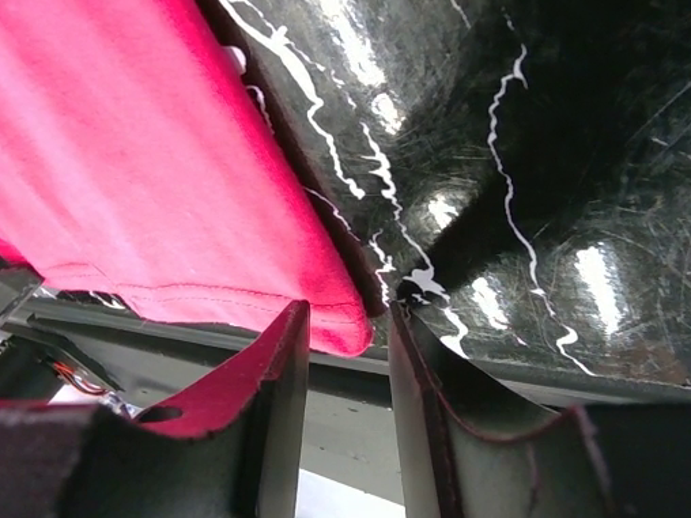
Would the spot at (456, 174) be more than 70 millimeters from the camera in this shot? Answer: Yes
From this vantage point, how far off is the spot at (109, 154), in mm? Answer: I'd estimate 144 millimeters.
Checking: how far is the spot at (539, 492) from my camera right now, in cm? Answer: Roughly 4.1 centimeters.
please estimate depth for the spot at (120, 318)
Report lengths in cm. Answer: Estimated at 33.7 centimeters.
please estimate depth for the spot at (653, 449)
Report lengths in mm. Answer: The spot at (653, 449) sits about 32 millimeters away.
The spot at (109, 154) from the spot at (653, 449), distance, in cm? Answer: ~14.4 centimeters
